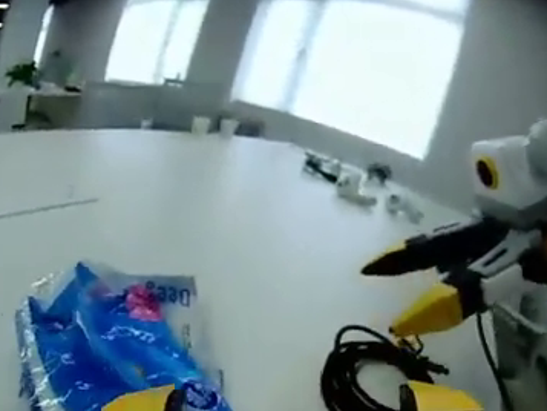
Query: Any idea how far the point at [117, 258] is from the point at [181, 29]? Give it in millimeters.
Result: ~3513 millimeters
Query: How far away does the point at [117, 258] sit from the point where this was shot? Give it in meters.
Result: It's about 0.307 meters away.
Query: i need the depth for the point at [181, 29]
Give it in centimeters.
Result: Depth: 308.1 centimeters.
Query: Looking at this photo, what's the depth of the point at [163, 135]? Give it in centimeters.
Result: 109.8 centimeters.
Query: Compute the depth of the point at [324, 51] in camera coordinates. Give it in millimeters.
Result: Maybe 2364 millimeters.
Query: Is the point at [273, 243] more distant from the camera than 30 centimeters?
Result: yes
